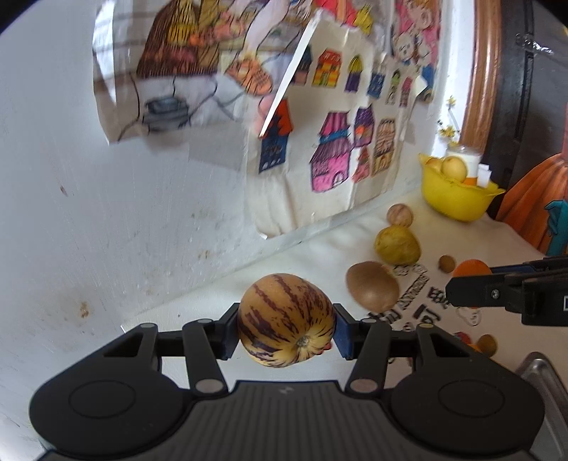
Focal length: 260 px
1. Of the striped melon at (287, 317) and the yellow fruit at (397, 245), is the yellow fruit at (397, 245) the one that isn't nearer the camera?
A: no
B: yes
B
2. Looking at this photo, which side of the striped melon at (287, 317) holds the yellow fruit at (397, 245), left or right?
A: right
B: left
A
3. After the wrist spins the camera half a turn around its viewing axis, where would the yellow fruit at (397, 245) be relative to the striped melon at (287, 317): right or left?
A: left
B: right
A
